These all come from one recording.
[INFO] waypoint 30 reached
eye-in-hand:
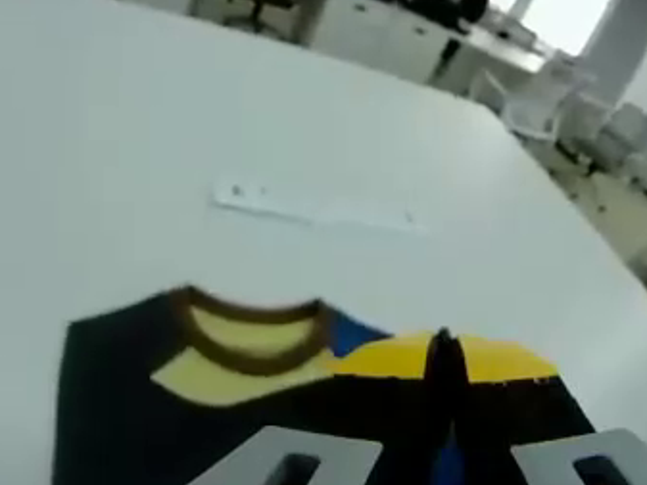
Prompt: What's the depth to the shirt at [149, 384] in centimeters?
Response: 27.5

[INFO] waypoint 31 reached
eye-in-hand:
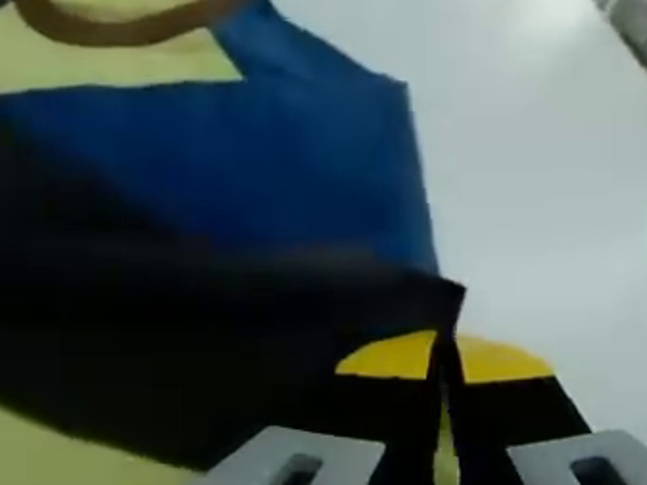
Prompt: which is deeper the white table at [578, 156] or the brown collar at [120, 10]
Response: white table

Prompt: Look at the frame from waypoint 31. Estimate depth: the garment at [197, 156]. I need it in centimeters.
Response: 14.8

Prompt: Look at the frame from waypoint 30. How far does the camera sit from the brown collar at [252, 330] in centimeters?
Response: 34.1

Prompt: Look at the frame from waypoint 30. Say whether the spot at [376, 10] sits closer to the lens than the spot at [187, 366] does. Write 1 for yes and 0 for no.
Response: 0

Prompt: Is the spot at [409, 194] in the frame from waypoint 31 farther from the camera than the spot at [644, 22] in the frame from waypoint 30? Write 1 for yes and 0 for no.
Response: 0

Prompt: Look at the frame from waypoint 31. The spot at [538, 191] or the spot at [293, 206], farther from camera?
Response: spot at [538, 191]

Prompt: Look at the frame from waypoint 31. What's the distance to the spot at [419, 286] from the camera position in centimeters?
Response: 14.2

